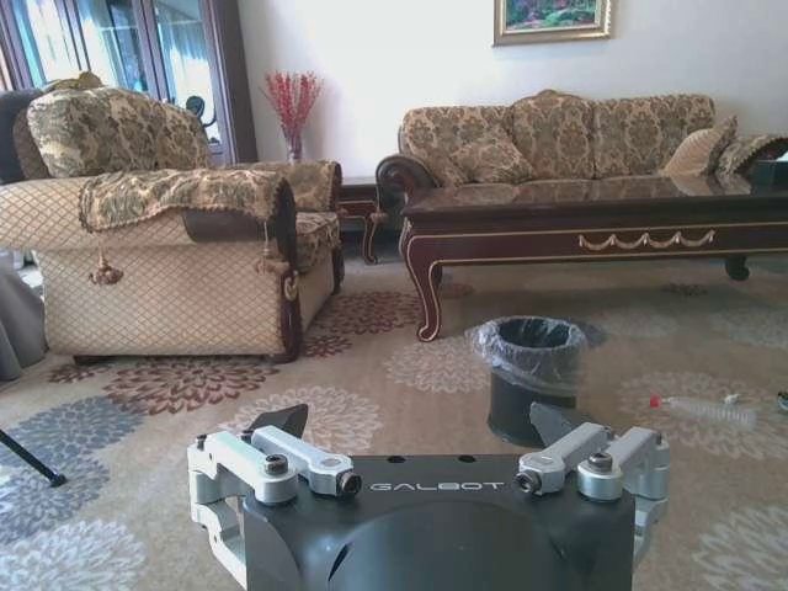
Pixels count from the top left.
The plastic liner located at <534, 350> has a width of 0.27m.
A straight line from the framed painting located at <523, 21> to the plastic liner located at <534, 350> would be 3.06m long.
The z-distance from the camera to the plastic liner located at <534, 350> is 1.11m.
